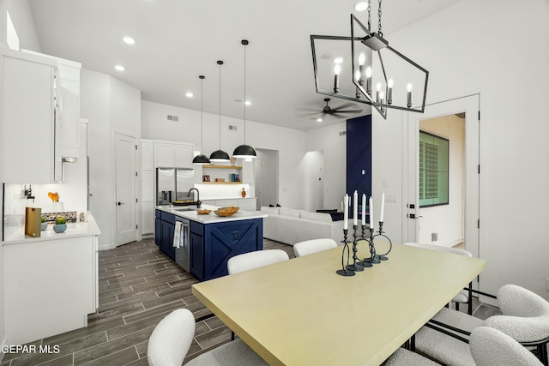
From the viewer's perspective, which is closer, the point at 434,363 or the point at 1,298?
the point at 434,363

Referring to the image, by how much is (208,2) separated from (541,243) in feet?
14.5

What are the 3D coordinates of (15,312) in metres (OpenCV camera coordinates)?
(-2.20, 1.10, 2.17)

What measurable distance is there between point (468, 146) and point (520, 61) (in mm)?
921

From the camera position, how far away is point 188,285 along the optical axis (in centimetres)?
342

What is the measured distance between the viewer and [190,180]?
695 centimetres

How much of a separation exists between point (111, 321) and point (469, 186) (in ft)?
13.5

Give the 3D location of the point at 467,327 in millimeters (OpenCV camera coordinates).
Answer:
(1154, 865, 1522)

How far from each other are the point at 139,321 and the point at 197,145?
5.75 meters

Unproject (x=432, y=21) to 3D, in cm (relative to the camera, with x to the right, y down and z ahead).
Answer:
(201, -205, 325)

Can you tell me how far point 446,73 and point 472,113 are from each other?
609 millimetres

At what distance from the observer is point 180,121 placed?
7387 millimetres

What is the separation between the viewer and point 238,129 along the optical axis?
28.0 ft

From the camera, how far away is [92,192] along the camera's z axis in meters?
5.07

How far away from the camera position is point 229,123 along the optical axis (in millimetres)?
8328

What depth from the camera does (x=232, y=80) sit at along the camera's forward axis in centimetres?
543

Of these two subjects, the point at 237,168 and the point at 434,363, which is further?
the point at 237,168

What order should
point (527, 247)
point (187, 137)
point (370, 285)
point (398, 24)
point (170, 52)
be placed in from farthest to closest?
1. point (187, 137)
2. point (170, 52)
3. point (398, 24)
4. point (527, 247)
5. point (370, 285)

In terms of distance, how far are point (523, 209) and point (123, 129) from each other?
21.9 feet

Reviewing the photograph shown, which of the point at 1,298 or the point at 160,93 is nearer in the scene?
the point at 1,298

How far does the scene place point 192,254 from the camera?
12.2ft

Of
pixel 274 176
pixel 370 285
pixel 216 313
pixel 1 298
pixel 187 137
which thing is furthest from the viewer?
pixel 274 176

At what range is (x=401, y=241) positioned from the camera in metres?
3.52
